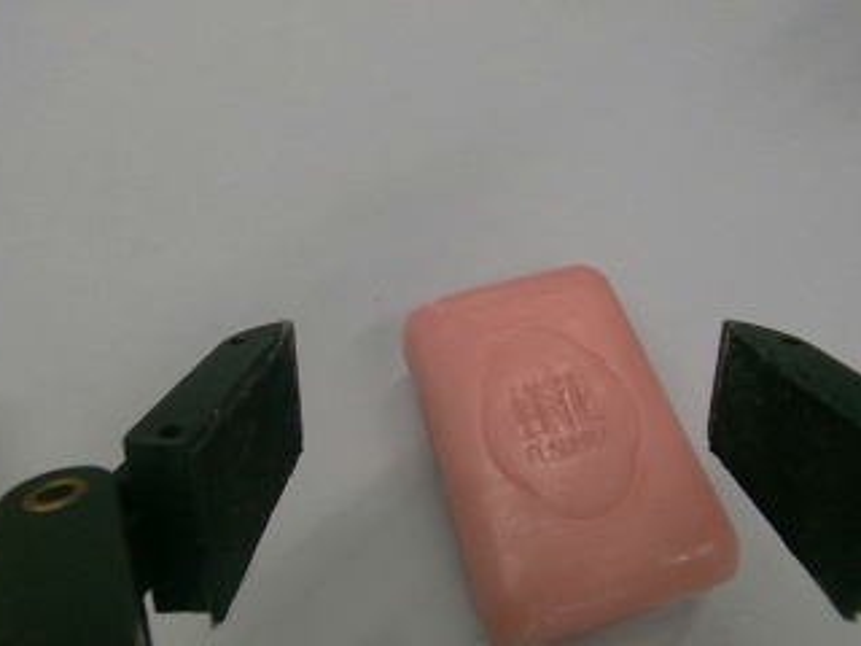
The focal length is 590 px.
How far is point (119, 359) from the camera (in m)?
0.165
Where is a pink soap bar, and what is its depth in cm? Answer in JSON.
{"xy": [595, 531], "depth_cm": 11.3}
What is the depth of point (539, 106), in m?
0.213
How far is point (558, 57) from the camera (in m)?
0.226
